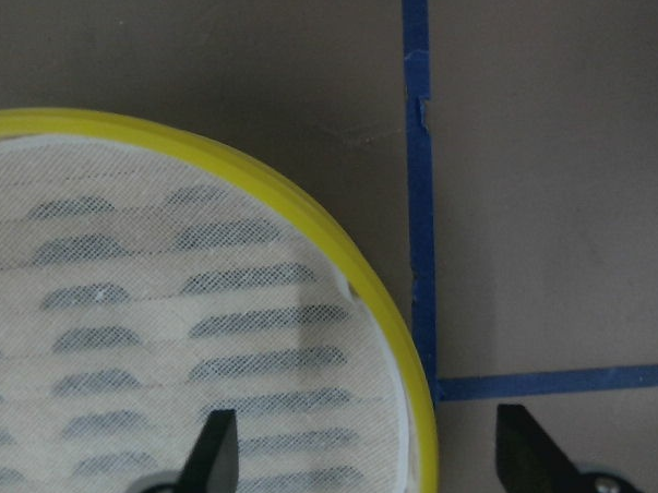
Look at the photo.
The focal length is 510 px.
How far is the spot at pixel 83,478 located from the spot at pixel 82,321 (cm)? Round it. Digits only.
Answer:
6
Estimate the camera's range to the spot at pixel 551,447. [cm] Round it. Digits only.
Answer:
12
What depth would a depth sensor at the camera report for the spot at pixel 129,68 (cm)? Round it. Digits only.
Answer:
19
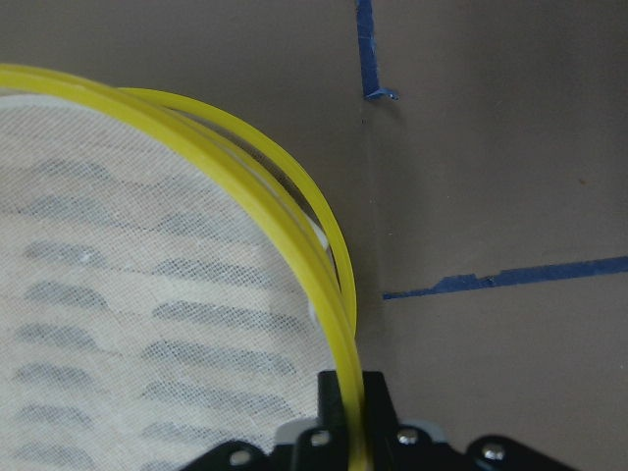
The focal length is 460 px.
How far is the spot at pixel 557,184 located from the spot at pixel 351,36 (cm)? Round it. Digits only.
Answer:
16
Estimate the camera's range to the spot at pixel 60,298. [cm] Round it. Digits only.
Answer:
18
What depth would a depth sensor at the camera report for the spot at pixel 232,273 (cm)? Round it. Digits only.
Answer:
17
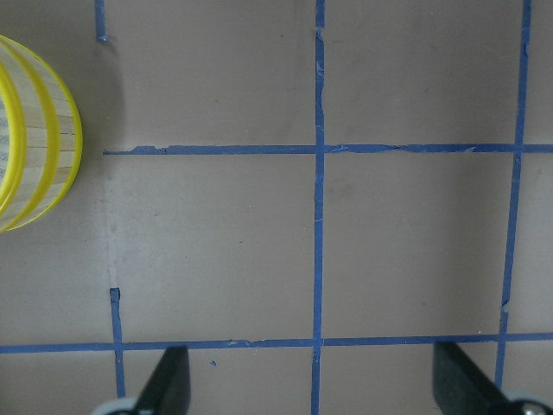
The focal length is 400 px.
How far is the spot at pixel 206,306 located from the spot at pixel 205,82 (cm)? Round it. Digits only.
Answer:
26
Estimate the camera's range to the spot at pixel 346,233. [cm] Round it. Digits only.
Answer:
48
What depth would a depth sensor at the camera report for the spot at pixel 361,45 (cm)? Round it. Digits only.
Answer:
45
